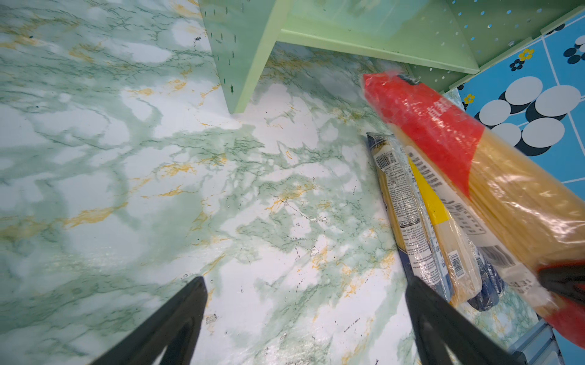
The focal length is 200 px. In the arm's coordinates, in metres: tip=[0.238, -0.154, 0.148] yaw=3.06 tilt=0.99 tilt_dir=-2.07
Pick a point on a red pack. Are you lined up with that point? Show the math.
Red pack: at (443, 148)
Going straight down, the gripper lands at: (230, 275)
Offset right in the image ≈ 0.133 m
Offset up in the image ≈ 0.095 m
Image right, in the arm's axes = (cos(yaw), sin(yaw)) = (cos(3.06), sin(3.06)) = (-0.997, 0.082)
Image up, in the arm's axes = (-sin(yaw), cos(yaw)) = (-0.082, -0.997)
Move = offset right × image right + offset up × image up = 0.133 × (-0.997, 0.082) + 0.095 × (-0.082, -0.997) = (-0.140, -0.084) m
Goal = tip + move = (0.238, -0.154) + (-0.140, -0.084) = (0.098, -0.238) m
Distance to move = √((-0.140)² + (-0.084)²) = 0.163 m
Lined up (within 0.02 m)? 0.163 ≥ 0.02, so no
